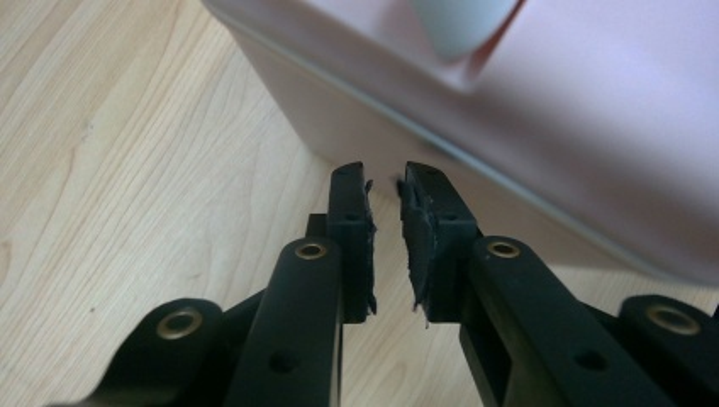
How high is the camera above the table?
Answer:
20.4 cm
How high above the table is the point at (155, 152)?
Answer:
0.0 cm
